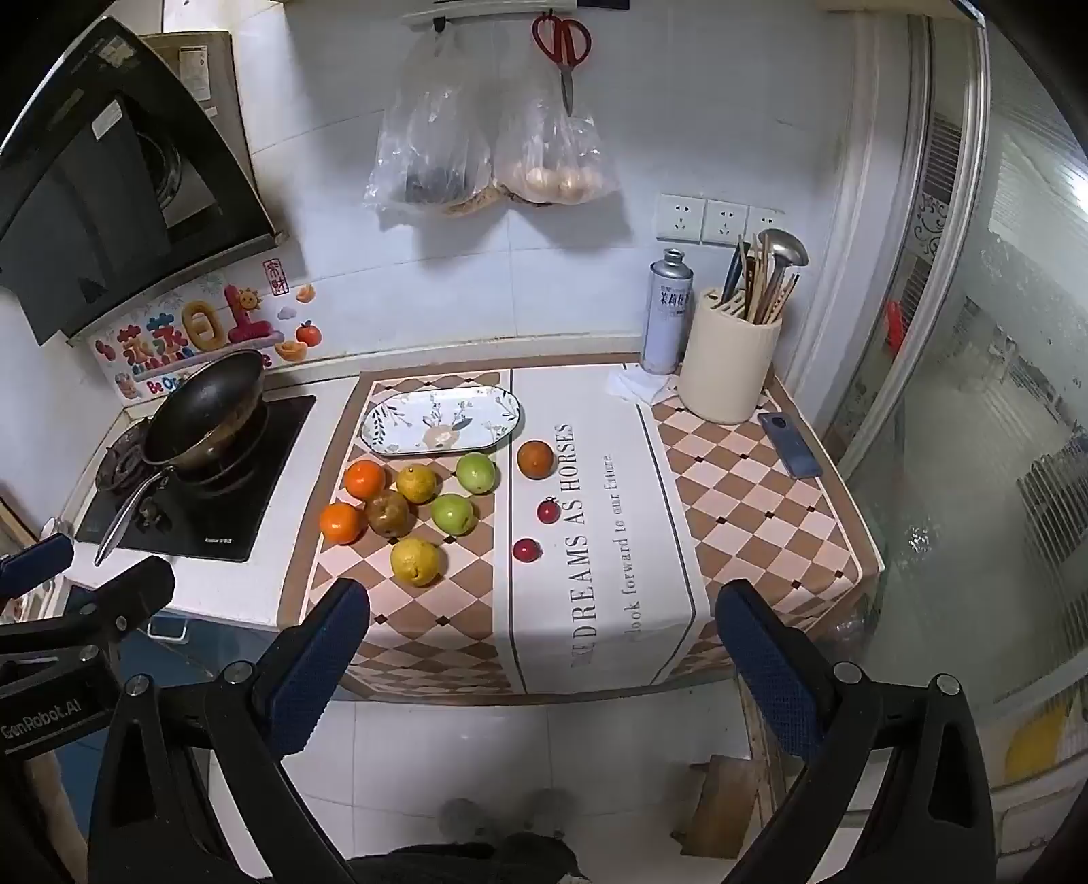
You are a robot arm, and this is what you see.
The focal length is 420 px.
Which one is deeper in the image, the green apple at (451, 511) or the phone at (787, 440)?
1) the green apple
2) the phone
2)
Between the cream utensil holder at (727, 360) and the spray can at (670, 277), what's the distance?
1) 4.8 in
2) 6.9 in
2)
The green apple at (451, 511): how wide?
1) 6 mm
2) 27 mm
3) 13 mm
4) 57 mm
4)
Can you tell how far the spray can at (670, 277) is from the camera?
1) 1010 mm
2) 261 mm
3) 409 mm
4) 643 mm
4)
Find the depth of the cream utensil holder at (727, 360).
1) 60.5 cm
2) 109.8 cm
1)
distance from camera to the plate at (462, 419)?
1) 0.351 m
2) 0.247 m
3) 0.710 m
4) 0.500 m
3)
